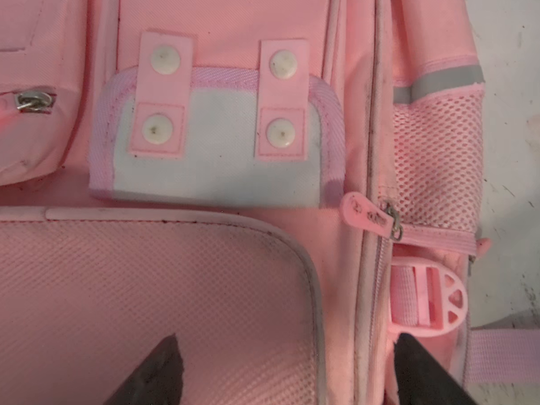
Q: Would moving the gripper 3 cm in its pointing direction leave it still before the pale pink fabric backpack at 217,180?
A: yes
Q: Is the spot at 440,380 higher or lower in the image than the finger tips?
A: lower
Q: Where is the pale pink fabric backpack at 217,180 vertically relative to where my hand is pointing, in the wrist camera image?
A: up: 2.6 cm
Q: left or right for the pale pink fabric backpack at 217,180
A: left
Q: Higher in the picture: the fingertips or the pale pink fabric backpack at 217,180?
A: the pale pink fabric backpack at 217,180
